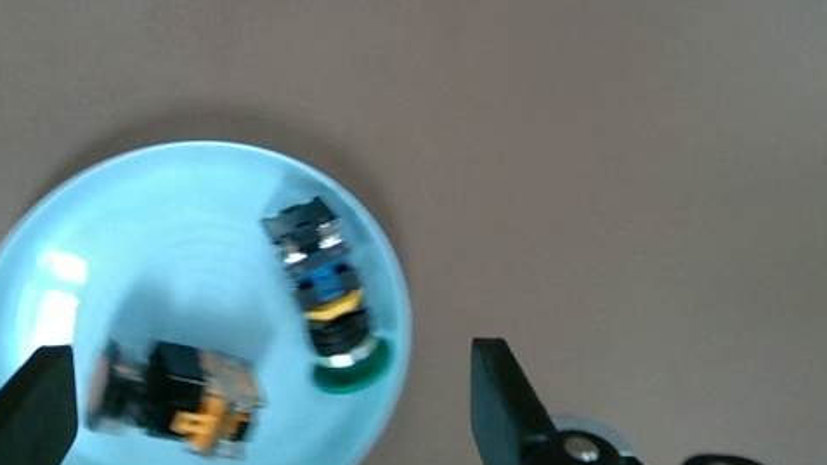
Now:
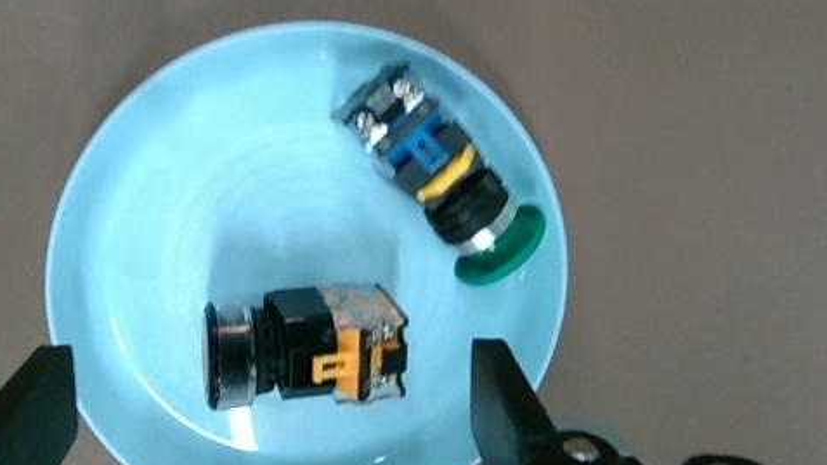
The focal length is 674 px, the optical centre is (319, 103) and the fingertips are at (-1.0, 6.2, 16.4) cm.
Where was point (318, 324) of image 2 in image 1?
[195, 386]
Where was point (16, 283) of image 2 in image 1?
out of view
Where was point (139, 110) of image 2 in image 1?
[112, 170]
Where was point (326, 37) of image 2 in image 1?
[281, 163]
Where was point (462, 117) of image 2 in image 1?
[360, 258]
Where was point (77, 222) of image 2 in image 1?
[25, 244]
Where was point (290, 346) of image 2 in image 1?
[165, 397]
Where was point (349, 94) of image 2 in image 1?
[281, 210]
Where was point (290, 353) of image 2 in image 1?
[164, 402]
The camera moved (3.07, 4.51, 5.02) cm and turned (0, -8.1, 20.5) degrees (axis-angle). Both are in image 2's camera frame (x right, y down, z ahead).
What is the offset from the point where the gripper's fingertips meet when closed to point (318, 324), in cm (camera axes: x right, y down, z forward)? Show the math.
In image 1: (195, 386)
Lens distortion: small
With the camera's turn undone = (195, 386) rotated by (0, 8.1, -20.5) degrees = (395, 393)
Shift in x = 395 − 318 = 77 px
Pixels from centre = 395 − 319 = 76 px
Depth = (focal length × move right − pixels from centre × move ahead) / shift = (674 × 3.07 − 76 × 5.02) / 77 = (2069.18 − 381.52) / 77 = 1687.66 / 77 = 21.9 cm
Right of the camera = (x − centre x) × depth / focal length = (318 − 319) × 21.9 / 674 = 0.0 cm
Down from the camera = (y − centre y) × depth / focal length = (324 − 103) × 21.9 / 674 = 7.2 cm
Offset = (right, down, depth) − fingertips = (0.0, 7.2, 21.9) − (-1.0, 6.2, 16.4) = (1.0, 1.0, 5.5) cm
Between the fingers? no
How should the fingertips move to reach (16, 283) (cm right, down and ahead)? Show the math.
In image 1: out of view, so can't triangulate
Depth by eye ≈ 24.5 cm
Right of the camera = (x − centre x) × depth / focal length = (16 − 319) × 24.5 / 674 = -11.0 cm
Down from the camera = (y − centre y) × depth / focal length = (283 − 103) × 24.5 / 674 = 6.5 cm
Offset = (right, down, depth) − fingertips = (-11.0, 6.5, 24.5) − (-1.0, 6.2, 16.4) = (-10.0, 0.3, 8.1) cm
Between the fingers? no
